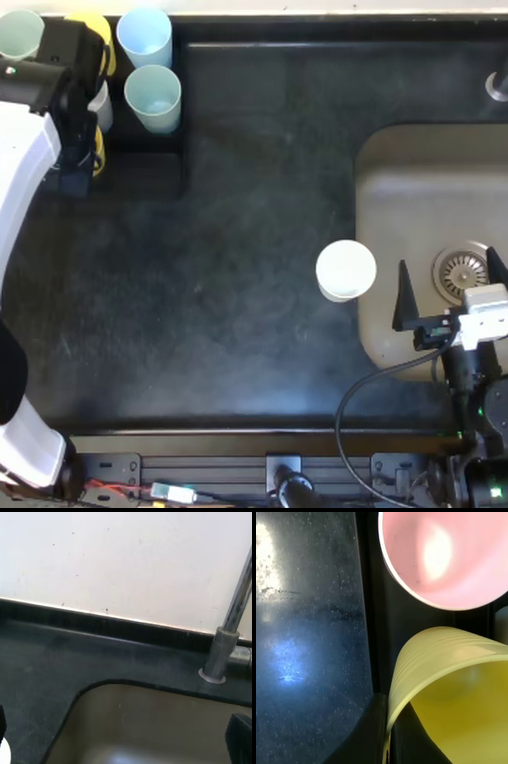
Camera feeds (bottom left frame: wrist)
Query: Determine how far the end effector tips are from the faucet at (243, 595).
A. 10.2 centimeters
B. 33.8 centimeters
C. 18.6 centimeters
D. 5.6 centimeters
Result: B
